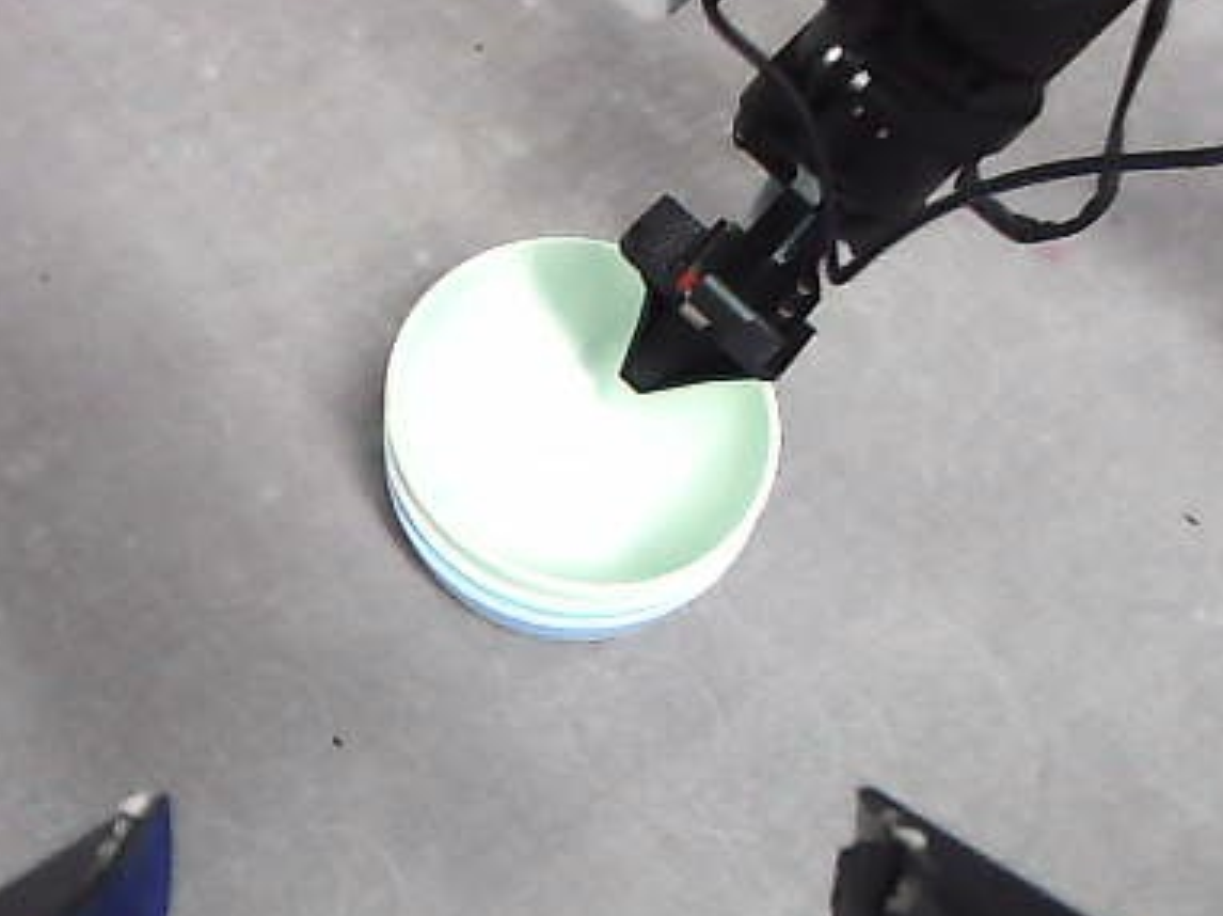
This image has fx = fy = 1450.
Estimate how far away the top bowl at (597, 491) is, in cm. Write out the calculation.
Physical span ≈ 14.3 cm
Edges: (424, 295), (721, 568)
Apparent span = √((721 − 424)² + (568 − 295)²) = 403 px
Depth = focal length × physical span / apparent span = 1450 × 14.3 / 403 = 51.5 cm
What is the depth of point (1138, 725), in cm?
54.6
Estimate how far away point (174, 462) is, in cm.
57.7
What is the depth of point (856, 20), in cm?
37.4
